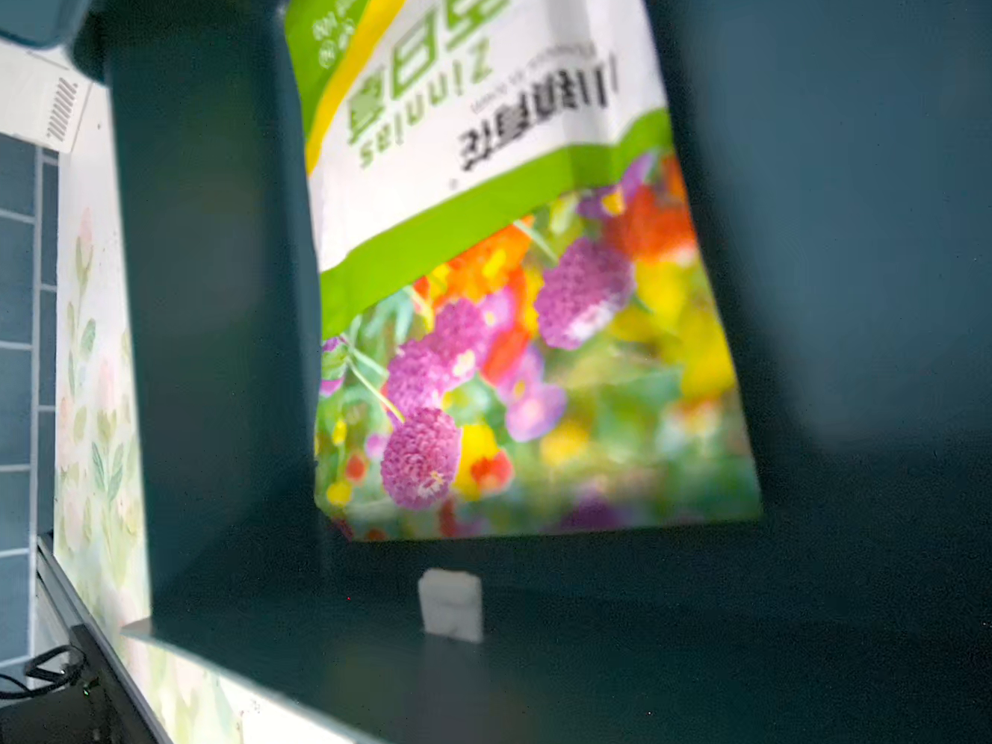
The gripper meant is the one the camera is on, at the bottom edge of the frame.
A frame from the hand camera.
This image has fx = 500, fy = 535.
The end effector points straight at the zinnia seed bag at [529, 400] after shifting 0.8 inches to the right and 1.9 inches up.
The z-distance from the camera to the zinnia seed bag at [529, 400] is 4.0 inches.
